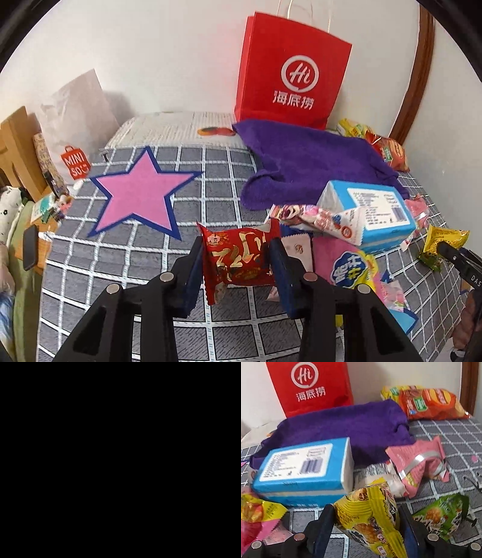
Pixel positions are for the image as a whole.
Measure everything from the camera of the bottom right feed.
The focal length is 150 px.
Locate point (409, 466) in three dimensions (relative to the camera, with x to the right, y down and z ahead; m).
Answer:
(0.066, 0.009, 0.196)

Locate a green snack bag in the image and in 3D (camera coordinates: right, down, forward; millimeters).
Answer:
(443, 518), at (81, 57, 123)

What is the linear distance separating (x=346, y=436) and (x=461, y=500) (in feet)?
0.898

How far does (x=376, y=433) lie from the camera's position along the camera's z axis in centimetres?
33.0

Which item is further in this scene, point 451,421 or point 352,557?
point 451,421

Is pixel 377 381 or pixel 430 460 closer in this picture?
pixel 430 460

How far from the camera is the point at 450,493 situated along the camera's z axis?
188mm

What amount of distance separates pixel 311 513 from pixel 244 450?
0.401m

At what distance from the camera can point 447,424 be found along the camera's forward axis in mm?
335

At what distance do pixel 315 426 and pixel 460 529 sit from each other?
0.410 metres

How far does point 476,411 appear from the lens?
479mm

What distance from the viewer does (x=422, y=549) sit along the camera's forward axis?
0.063m

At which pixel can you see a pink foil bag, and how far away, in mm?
(417, 462), 186 mm

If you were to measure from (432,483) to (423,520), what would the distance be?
0.089 m

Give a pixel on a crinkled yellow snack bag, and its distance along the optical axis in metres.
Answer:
(372, 521), 0.089 metres

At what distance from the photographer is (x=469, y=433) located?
0.295 metres

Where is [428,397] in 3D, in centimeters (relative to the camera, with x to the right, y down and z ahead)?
(17.9, -17.1, 34.9)

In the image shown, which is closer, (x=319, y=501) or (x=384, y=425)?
(x=319, y=501)

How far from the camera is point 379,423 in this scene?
0.361 metres

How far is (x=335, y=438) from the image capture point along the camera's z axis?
34.3cm
